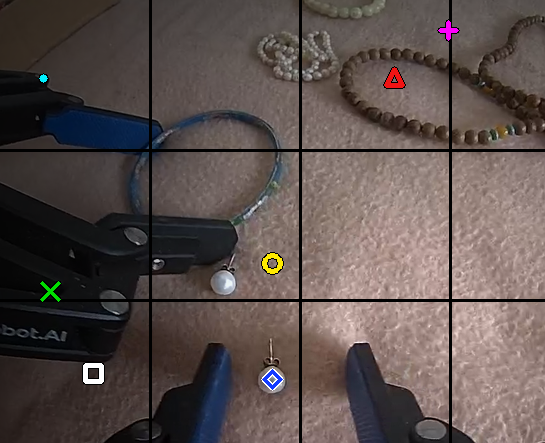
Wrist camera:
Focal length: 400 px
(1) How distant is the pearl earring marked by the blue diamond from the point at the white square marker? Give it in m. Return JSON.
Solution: {"value_m": 0.068}
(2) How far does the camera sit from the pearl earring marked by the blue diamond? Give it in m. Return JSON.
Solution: {"value_m": 0.118}
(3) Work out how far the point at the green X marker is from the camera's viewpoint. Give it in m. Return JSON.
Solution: {"value_m": 0.082}
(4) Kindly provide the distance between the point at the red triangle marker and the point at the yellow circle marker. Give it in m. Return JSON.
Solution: {"value_m": 0.117}
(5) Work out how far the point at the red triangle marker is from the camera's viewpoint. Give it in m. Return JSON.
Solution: {"value_m": 0.188}
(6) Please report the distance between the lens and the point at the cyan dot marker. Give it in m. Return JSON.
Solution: {"value_m": 0.160}
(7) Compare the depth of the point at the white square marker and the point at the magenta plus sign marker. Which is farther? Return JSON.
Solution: {"value": "point at the magenta plus sign marker"}
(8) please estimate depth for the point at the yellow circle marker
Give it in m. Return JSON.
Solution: {"value_m": 0.144}
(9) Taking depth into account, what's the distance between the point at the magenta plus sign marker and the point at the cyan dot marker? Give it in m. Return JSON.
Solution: {"value_m": 0.228}
